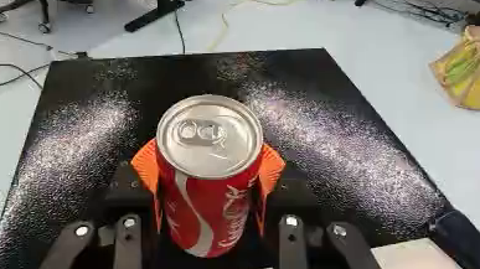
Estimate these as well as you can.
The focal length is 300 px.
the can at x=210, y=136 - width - 49 mm
